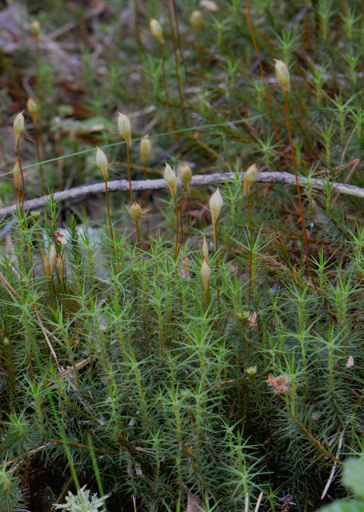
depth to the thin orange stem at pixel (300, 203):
18.9 centimeters
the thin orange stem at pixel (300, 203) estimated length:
6.6 centimeters
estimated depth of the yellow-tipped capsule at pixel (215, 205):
17.1 centimeters
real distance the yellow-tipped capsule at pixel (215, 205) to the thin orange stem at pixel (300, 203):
3.0 centimeters
